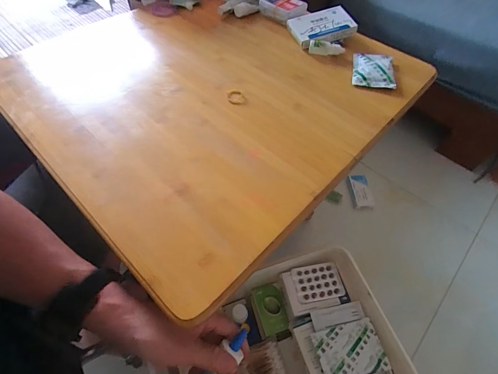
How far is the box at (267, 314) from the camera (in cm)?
49.9
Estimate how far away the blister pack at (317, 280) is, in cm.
47.3
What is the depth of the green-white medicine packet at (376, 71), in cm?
48.2
